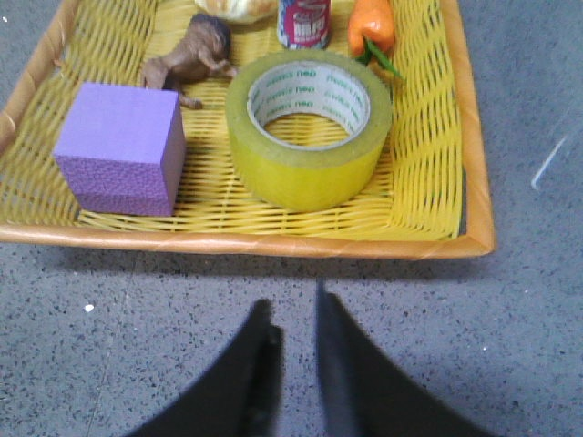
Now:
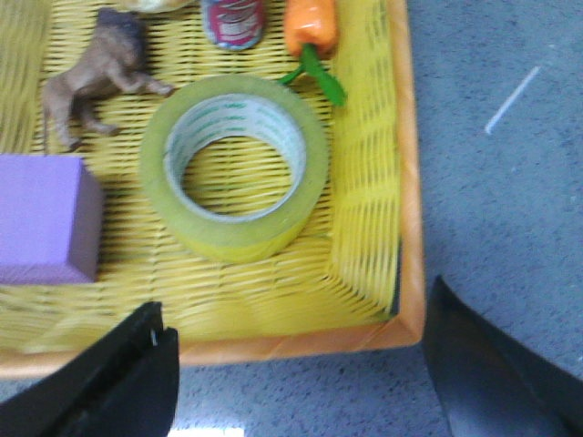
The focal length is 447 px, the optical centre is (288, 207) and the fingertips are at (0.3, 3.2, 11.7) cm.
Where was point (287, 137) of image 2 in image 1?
[352, 100]
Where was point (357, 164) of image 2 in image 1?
[417, 129]
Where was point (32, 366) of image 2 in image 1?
[123, 238]
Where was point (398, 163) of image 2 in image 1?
[458, 113]
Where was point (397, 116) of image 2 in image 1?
[455, 77]
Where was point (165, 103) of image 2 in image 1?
[248, 66]
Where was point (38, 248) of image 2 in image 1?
[137, 151]
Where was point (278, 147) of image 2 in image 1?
[341, 120]
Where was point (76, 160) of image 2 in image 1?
[173, 95]
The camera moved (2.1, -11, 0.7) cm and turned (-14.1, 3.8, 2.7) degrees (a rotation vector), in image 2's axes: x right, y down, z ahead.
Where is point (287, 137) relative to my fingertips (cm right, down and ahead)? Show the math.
In image 1: (352, 100)
Lens distortion: small
Without the rotation = (352, 100) rotated by (14.1, -3.8, -2.7) degrees = (318, -28)
Disparity in y = -28 - 137 = -165 px
Pixels from centre = -28 - 207 = -235 px
Depth = (focal length * move down - pixels from centre * move ahead) / disparity = (447 * (-11) - (-235) * 0.7) / (-165) = (-4917 - (-164.5)) / (-165) = -4752.5 / (-165) = 28.8 cm
Right of the camera = (x - centre x) * depth / focal length = (287 - 288) * 28.8 / 447 = -0.1 cm
Down from the camera = (y - centre y) * depth / focal length = (137 - 207) * 28.8 / 447 = -4.5 cm
Offset = (right, down, depth) - fingertips = (-0.1, -4.5, 28.8) - (0.3, 3.2, 11.7) = (-0.4, -7.7, 17.1) cm
Between the fingers? no
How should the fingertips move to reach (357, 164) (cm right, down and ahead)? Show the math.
In image 1: (417, 129)
Lens distortion: small
Without the rotation = (417, 129) rotated by (14.1, -3.8, -2.7) degrees = (387, 5)
Disparity in y = 5 - 164 = -159 px
Pixels from centre = 5 - 207 = -202 px
Depth = (focal length * move down - pixels from centre * move ahead) / disparity = (447 * (-11) - (-202) * 0.7) / (-159) = (-4917 - (-141.4)) / (-159) = -4775.6 / (-159) = 30.0 cm
Right of the camera = (x - centre x) * depth / focal length = (357 - 288) * 30.0 / 447 = 4.6 cm
Down from the camera = (y - centre y) * depth / focal length = (164 - 207) * 30.0 / 447 = -2.9 cm
Offset = (right, down, depth) - fingertips = (4.6, -2.9, 30.0) - (0.3, 3.2, 11.7) = (4.3, -6.1, 18.3) cm
Between the fingers? no
